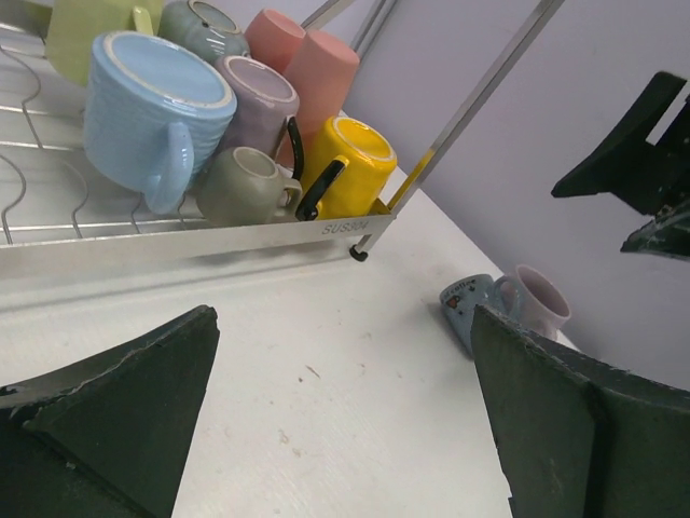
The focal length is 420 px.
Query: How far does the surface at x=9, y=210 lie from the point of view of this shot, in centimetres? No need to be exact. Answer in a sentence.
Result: The distance from the camera to the surface at x=9, y=210 is 30 cm.
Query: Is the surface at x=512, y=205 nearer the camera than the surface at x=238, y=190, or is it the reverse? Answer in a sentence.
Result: Of the surface at x=512, y=205 and the surface at x=238, y=190, the one in front from the camera's view is the surface at x=238, y=190.
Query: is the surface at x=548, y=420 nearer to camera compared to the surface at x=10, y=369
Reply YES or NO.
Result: YES
